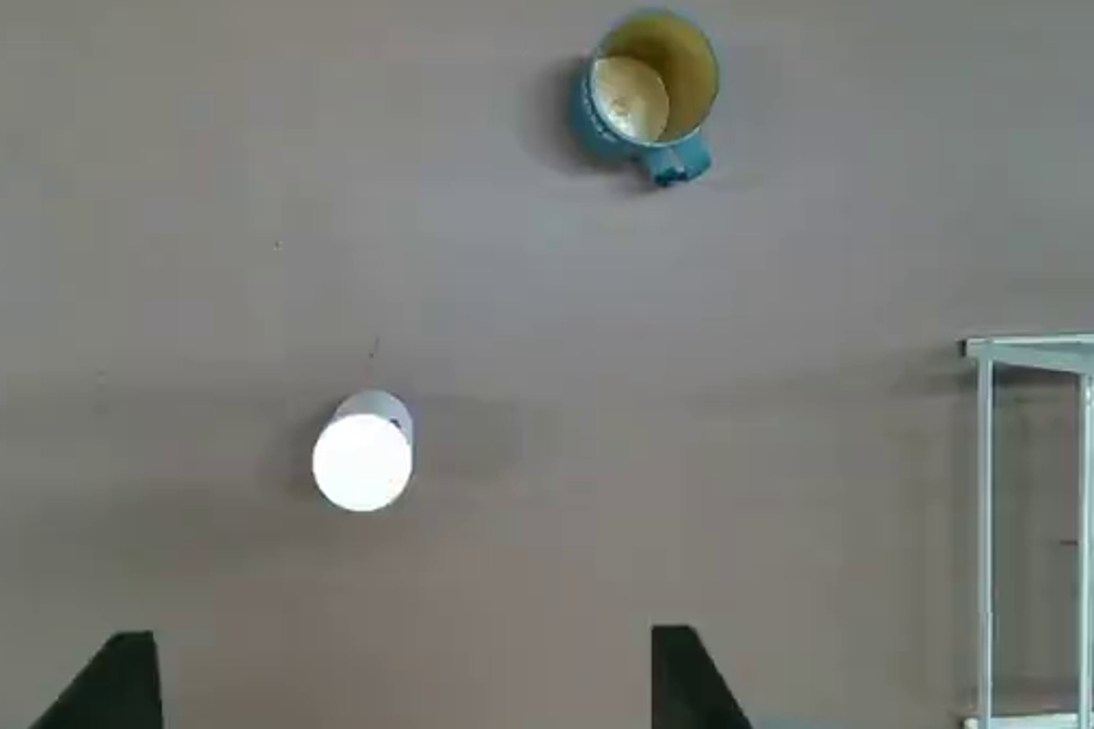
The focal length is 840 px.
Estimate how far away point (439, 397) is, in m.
0.599
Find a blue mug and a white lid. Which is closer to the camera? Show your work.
Blue mug: pixel (639, 95), depth ≈ 58.1 cm
White lid: pixel (363, 462), depth ≈ 49.1 cm
Depths: 49.1 < 58.1
Answer: white lid
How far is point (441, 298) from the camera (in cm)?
59.4
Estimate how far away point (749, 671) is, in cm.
61.9
